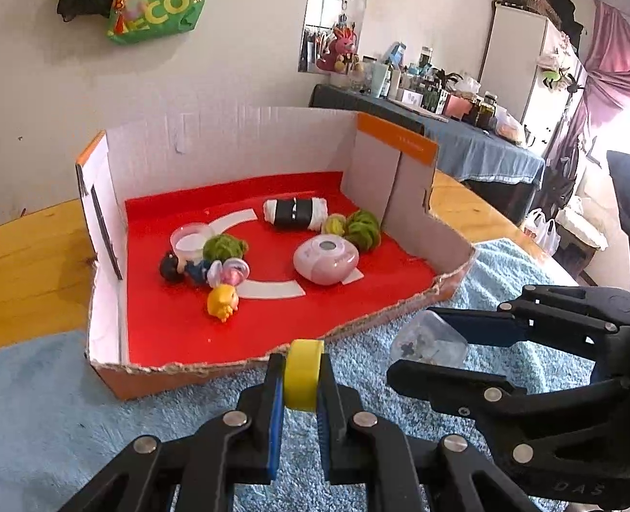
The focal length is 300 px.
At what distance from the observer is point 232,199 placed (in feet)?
1.067

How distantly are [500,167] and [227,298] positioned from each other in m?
1.379

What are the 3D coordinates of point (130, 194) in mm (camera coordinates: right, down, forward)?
(-189, -68, 260)

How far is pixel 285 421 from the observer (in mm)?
153

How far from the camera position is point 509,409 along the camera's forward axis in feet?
0.207

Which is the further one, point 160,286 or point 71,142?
point 71,142

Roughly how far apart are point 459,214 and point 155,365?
1.464 feet

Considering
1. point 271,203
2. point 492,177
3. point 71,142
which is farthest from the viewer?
point 492,177

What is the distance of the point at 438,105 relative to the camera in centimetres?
121.6

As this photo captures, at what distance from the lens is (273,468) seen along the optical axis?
59 mm

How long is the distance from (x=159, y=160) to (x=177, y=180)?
0.032 meters

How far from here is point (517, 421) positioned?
6.0 centimetres

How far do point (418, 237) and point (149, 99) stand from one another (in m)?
1.164

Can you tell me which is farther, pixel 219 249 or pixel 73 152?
pixel 73 152

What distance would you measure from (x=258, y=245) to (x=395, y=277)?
0.129 metres

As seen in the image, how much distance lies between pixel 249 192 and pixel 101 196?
17.2cm

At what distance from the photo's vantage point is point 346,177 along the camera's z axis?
374 millimetres

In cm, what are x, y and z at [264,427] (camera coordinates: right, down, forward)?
(-1.4, 4.7, 7.0)

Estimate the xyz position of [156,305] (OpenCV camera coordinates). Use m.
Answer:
(-0.121, 0.036, 0.201)

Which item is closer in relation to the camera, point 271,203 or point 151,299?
point 151,299

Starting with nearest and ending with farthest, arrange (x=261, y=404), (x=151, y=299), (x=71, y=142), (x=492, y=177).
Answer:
(x=261, y=404), (x=151, y=299), (x=71, y=142), (x=492, y=177)

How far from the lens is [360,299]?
0.763ft

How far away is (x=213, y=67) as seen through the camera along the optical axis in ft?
3.236
